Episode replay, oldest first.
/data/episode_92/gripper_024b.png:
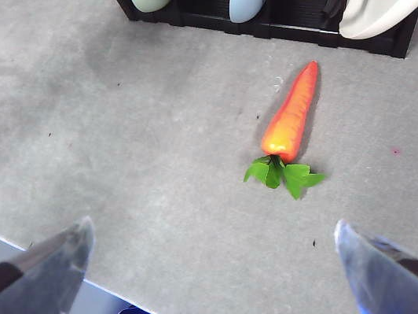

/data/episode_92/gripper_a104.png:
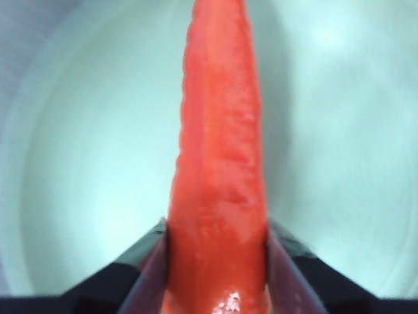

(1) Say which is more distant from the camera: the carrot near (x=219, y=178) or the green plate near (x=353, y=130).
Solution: The green plate.
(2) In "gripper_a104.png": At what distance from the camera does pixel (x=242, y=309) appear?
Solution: About 11.4cm.
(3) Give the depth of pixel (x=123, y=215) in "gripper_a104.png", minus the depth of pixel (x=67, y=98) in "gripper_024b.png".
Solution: -36.4cm.
